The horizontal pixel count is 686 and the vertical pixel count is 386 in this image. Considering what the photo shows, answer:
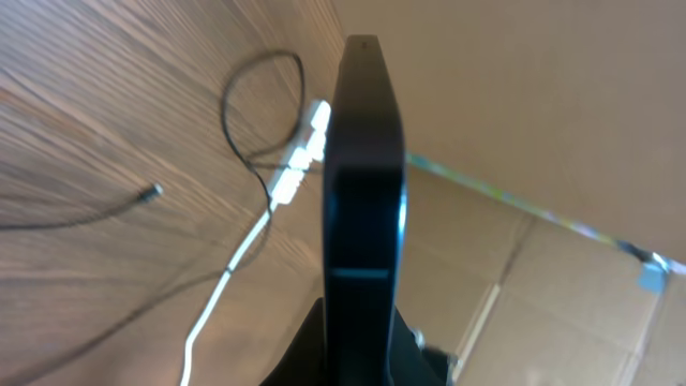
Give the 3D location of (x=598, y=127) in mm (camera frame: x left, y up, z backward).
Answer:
(-392, 102, -531)

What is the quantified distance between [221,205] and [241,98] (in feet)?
0.579

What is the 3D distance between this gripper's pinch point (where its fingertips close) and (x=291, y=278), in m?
0.817

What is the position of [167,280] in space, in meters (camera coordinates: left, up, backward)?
(0.273, -0.134, -0.536)

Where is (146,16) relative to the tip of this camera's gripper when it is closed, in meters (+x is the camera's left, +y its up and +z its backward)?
(0.207, 0.220, -0.267)

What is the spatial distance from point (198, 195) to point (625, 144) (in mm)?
658

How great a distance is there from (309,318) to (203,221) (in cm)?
51.4

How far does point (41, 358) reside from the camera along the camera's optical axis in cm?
41.5

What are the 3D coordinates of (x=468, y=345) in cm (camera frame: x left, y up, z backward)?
(-31.2, -37.9, -86.4)

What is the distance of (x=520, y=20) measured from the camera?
1.443 feet

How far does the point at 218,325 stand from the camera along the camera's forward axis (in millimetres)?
698

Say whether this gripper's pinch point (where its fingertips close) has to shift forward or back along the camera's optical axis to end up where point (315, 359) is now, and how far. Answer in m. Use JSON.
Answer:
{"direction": "back", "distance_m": 0.031}

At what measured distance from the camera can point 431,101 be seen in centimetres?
70.6

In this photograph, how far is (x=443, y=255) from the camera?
0.956 metres

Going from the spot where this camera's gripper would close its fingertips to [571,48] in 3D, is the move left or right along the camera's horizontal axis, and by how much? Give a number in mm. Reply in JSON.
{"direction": "right", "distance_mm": 290}

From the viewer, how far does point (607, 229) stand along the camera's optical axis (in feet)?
2.594

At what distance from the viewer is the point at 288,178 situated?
25.71 inches

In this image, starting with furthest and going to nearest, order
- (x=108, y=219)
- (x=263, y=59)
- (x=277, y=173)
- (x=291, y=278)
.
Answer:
(x=291, y=278), (x=277, y=173), (x=263, y=59), (x=108, y=219)

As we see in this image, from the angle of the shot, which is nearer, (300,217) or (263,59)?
(263,59)

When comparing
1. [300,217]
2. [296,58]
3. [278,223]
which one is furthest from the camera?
[300,217]

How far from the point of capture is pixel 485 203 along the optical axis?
3.214 ft

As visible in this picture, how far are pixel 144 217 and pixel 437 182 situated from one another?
79.1cm

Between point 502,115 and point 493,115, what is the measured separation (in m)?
0.017

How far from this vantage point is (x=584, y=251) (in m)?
0.884

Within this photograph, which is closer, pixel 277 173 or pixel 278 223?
pixel 277 173

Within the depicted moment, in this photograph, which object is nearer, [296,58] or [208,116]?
[208,116]

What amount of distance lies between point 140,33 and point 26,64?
0.349 ft
